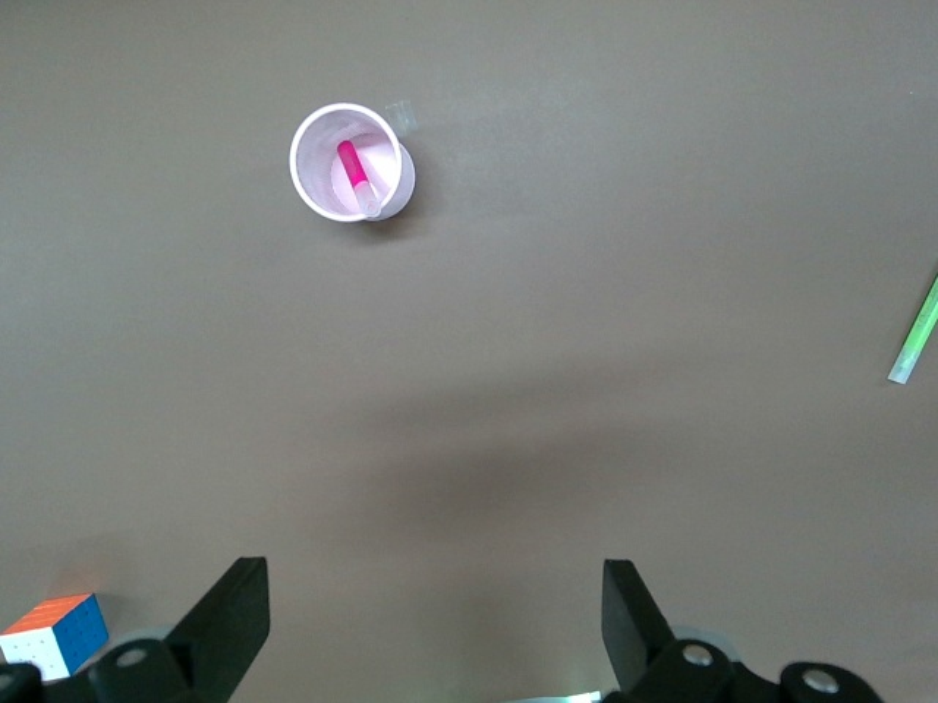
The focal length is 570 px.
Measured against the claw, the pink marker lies left.
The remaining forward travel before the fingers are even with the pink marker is 319 mm.
